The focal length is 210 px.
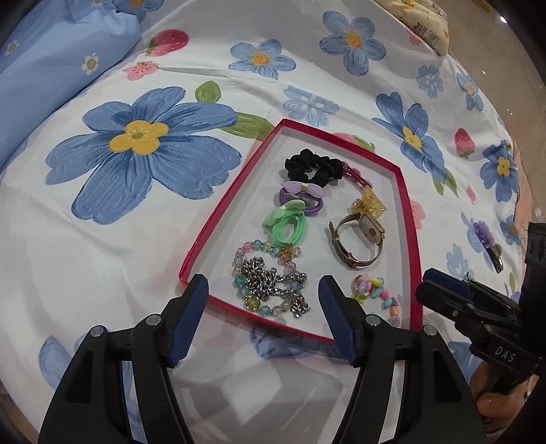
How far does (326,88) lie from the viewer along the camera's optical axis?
0.38 m

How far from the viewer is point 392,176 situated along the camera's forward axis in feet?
0.99

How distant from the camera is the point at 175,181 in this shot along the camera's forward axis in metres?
0.20

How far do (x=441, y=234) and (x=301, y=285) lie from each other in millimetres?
286

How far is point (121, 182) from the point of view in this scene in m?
0.18

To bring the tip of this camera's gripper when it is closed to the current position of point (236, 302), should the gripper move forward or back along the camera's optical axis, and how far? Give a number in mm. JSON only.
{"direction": "forward", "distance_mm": 23}

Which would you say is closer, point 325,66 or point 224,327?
point 224,327

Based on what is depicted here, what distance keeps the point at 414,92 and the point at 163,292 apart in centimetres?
68.8

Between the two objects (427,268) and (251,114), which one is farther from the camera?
(251,114)

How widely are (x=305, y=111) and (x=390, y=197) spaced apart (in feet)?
0.71

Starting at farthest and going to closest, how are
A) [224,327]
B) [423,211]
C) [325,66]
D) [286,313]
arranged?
[325,66] → [423,211] → [286,313] → [224,327]

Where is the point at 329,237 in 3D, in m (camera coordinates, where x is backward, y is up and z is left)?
(-0.212, -0.013, -0.069)

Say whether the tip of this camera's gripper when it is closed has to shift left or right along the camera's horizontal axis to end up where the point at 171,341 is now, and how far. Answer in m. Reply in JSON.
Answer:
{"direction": "left", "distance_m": 0.034}

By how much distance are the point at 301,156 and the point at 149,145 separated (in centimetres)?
19.3

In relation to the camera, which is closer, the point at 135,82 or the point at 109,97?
the point at 109,97

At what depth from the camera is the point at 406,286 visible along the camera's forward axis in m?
0.18

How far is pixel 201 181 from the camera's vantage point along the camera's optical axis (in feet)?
0.69

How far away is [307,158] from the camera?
0.829 ft

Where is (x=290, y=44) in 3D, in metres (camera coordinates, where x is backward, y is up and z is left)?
(-0.342, 0.405, -0.061)

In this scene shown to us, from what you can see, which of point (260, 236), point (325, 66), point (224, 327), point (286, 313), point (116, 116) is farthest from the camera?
point (325, 66)

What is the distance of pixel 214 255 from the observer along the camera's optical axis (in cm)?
17.2

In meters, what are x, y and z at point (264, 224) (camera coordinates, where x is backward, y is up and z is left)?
(-0.203, 0.000, -0.002)

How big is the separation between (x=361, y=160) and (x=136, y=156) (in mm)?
328

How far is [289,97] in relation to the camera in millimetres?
339

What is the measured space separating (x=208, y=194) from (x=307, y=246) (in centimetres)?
11.0

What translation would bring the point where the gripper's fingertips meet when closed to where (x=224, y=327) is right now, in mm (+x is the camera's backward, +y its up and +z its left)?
(-7, -39, 28)

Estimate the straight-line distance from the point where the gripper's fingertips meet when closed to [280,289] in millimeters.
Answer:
44
